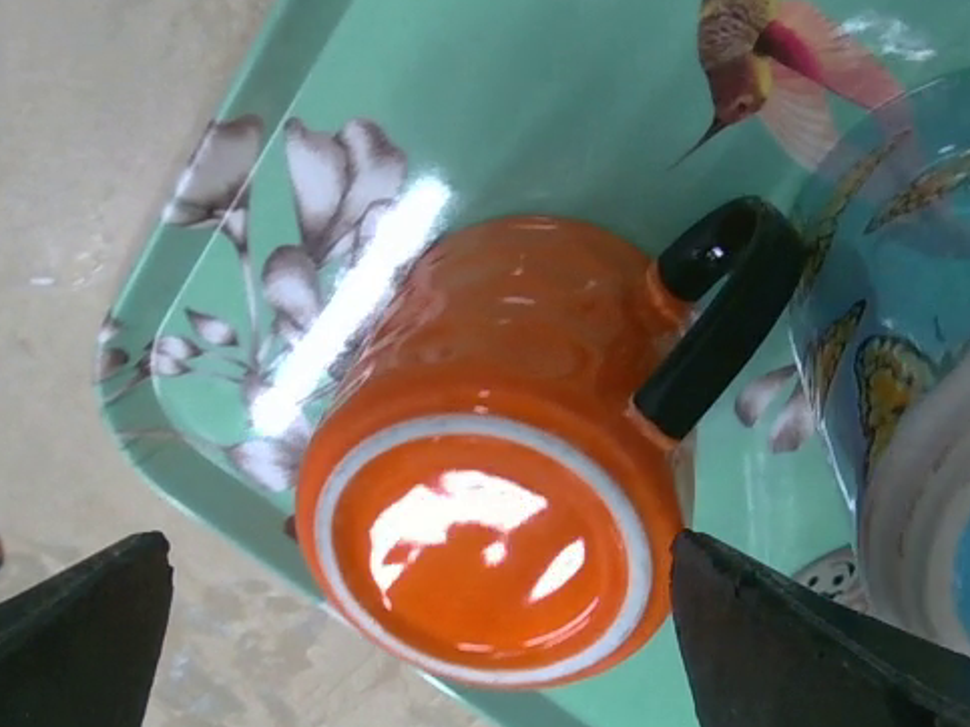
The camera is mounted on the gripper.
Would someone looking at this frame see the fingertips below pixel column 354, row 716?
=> No.
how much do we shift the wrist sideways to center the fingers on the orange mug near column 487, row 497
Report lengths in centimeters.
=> Right 1.4cm.
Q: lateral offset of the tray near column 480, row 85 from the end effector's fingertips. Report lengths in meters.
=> Right 0.016m.
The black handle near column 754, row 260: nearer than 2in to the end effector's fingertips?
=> No.
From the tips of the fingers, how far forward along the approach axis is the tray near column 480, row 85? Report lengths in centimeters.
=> 12.4cm.
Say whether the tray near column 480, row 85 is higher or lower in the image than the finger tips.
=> Higher.
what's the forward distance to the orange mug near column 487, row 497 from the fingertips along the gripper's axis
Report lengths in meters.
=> 0.025m.
